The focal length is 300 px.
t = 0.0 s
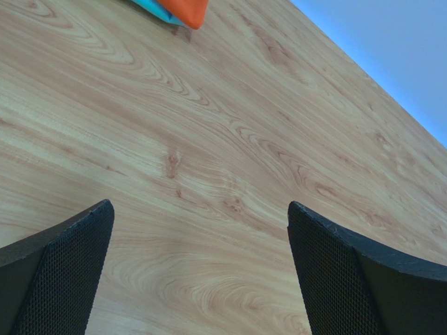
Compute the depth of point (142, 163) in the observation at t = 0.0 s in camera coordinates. 0.297 m.
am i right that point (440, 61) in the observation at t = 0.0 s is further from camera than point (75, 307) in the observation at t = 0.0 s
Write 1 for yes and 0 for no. 1
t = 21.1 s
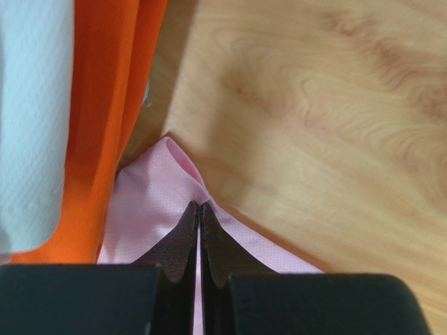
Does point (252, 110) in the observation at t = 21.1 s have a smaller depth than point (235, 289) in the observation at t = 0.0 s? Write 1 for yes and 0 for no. 1
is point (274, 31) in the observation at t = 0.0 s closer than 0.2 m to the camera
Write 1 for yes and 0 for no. 0
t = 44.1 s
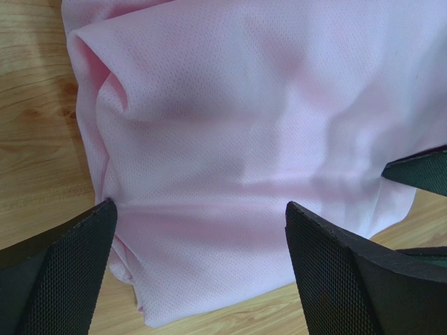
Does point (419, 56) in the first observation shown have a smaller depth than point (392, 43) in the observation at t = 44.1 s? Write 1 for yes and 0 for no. 0
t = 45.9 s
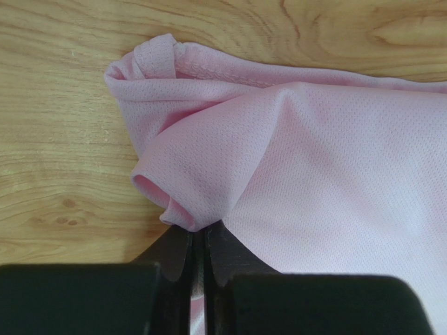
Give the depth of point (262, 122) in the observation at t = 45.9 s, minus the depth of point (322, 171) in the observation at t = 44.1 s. -0.079 m.
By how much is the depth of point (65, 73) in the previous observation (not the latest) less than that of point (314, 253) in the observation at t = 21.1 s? 0.040 m.
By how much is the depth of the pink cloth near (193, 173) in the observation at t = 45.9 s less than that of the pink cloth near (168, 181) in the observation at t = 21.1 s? 0.029 m.
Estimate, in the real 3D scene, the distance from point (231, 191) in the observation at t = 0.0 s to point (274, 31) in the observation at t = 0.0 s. 0.307 m.
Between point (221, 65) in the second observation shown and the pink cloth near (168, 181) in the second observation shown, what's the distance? 0.058 m.
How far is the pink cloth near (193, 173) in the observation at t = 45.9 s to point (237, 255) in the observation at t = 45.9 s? 0.042 m.
